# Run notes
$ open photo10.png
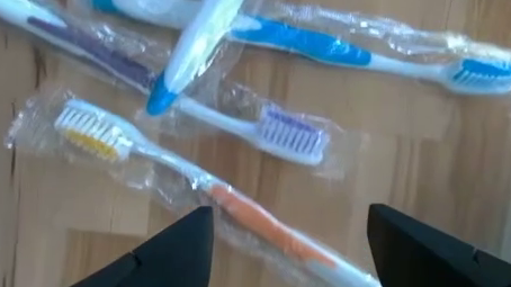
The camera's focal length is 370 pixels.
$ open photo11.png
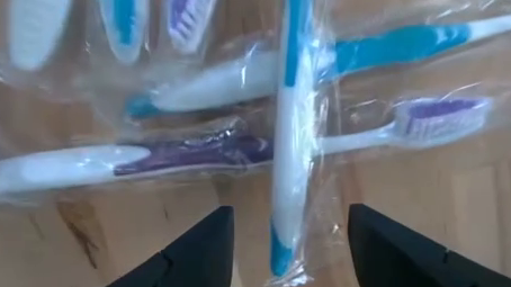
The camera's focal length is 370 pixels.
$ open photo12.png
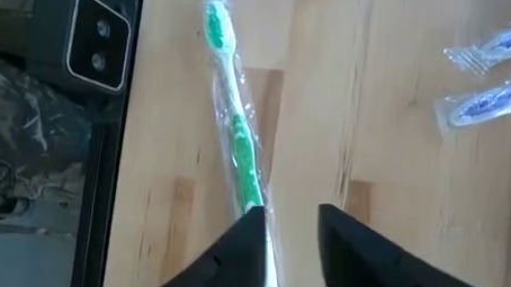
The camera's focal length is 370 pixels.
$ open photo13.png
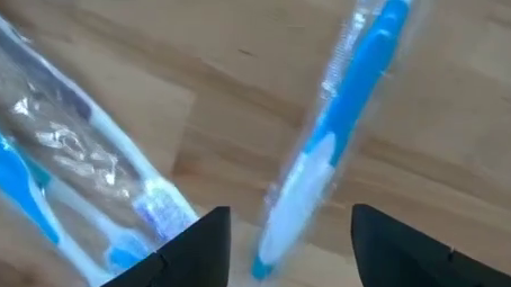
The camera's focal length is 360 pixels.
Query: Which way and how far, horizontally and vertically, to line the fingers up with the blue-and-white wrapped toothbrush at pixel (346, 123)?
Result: Right by 0.7 inches; up by 0.8 inches
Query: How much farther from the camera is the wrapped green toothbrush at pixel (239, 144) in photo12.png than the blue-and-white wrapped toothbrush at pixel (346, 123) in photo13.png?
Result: 2.9 inches
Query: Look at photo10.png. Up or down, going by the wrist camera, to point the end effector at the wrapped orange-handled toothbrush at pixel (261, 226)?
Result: Down
